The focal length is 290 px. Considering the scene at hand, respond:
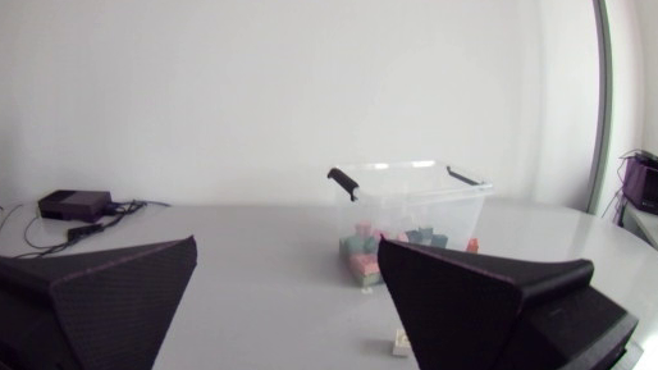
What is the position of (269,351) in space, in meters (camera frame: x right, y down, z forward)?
(-0.071, 0.222, 0.334)

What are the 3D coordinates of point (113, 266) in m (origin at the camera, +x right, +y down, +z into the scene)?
(-0.052, 0.021, 0.055)

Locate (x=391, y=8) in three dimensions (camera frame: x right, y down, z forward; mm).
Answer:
(191, -486, 693)

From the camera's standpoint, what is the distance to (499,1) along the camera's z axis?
0.722 m

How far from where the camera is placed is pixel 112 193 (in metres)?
0.725

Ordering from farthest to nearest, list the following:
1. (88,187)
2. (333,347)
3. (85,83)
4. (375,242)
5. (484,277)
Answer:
1. (88,187)
2. (85,83)
3. (375,242)
4. (333,347)
5. (484,277)

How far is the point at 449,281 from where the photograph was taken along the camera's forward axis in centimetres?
7.2

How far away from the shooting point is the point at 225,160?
75.7cm

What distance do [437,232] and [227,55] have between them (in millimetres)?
645

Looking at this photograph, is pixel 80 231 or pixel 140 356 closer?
pixel 140 356

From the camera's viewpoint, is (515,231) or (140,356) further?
(515,231)

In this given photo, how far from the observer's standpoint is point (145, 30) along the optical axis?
600 mm

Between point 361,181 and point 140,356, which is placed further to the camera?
point 361,181

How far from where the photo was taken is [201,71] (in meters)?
0.671

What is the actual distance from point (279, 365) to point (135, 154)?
713mm

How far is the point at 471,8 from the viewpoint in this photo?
2.364 ft

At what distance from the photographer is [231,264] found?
1.722 feet

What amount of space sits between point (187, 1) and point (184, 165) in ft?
1.536

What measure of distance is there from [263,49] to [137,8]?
0.403 metres

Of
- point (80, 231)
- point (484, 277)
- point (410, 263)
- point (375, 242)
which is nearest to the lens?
point (484, 277)

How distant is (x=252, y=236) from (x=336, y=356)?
0.372m

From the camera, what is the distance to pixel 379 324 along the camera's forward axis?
1.300ft

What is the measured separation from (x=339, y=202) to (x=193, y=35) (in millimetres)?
578
